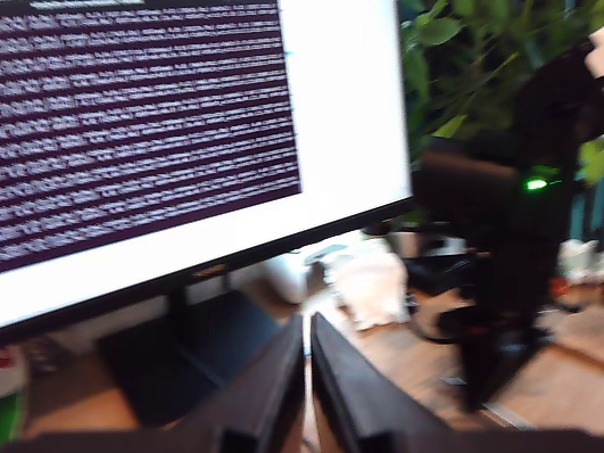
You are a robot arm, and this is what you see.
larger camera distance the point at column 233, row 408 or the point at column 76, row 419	The point at column 76, row 419.
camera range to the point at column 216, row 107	0.472 m.
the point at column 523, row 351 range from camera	0.424 m.
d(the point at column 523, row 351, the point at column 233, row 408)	0.394 m.
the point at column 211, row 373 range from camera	0.525 m.
